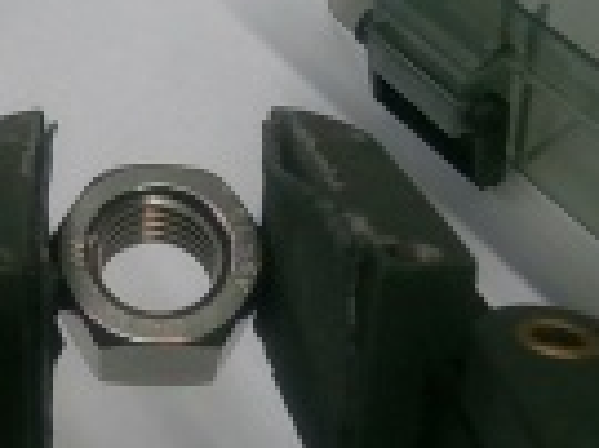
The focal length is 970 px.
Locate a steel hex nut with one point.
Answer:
[157,268]

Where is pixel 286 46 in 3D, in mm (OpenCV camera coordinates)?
(-3, -35, 192)

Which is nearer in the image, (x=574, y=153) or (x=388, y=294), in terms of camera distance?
(x=388, y=294)

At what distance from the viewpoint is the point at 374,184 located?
89 mm

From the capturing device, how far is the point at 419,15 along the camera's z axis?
0.484 feet

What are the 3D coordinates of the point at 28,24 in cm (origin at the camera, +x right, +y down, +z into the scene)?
(-5.8, -4.4, 20.3)

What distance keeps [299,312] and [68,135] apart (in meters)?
0.110

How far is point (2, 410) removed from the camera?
2.95 inches

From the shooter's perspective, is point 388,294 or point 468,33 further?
point 468,33

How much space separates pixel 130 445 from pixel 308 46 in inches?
3.29

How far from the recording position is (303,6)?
0.643ft

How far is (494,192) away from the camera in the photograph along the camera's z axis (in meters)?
0.172

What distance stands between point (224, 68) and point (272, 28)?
13mm

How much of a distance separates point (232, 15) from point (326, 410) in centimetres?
12.8

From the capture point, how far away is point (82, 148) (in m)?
0.186

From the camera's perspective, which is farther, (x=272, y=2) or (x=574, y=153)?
(x=272, y=2)

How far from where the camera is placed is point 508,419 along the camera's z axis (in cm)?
7.1

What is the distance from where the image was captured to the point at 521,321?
0.080 meters
